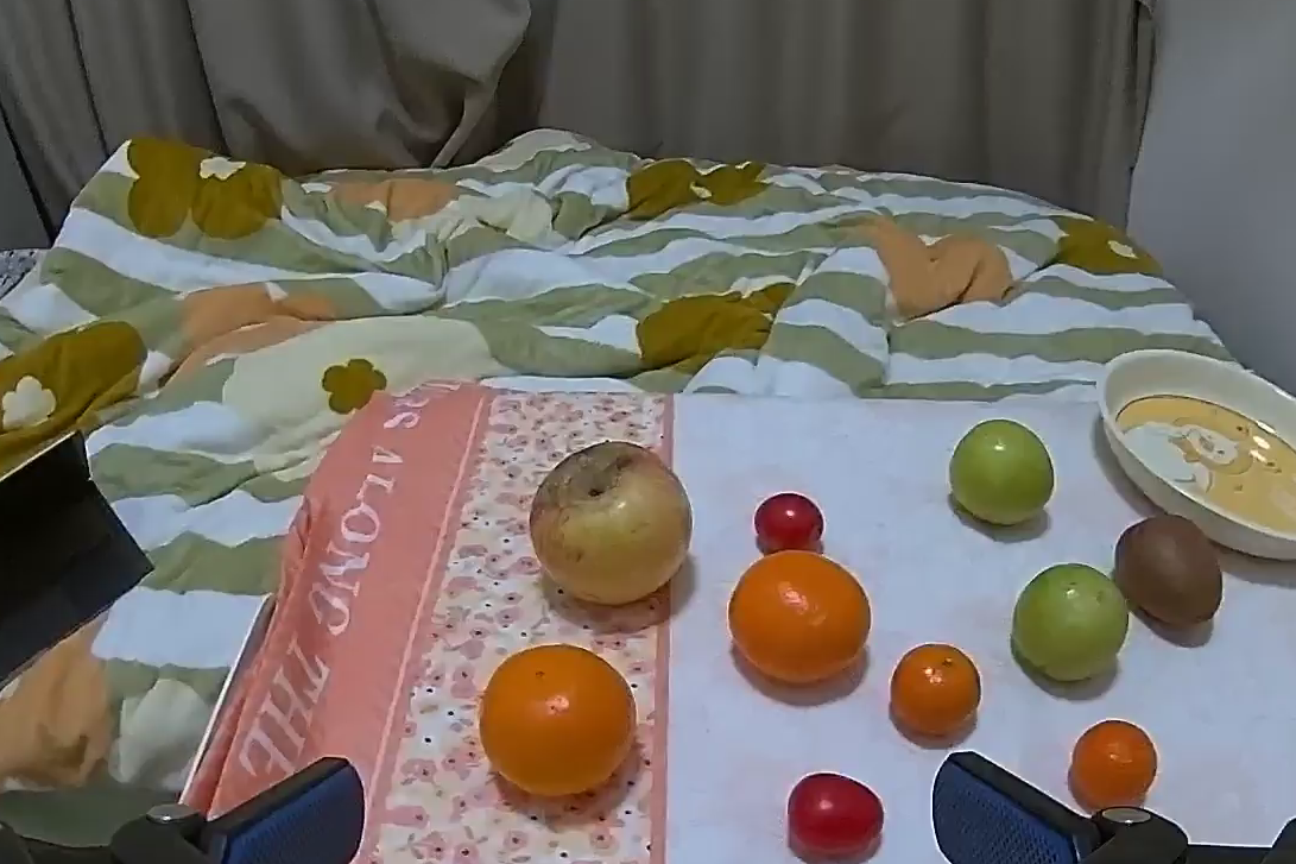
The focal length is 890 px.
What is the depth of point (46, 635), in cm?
66.5
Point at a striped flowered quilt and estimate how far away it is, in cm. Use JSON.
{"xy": [210, 311], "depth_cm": 94.5}
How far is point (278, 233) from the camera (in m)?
1.033
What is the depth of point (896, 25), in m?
1.328
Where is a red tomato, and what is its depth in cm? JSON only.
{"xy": [838, 815], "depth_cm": 30.4}
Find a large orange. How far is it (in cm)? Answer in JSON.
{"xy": [798, 612], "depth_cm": 35.3}
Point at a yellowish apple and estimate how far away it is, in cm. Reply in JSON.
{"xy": [613, 510], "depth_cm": 37.3}
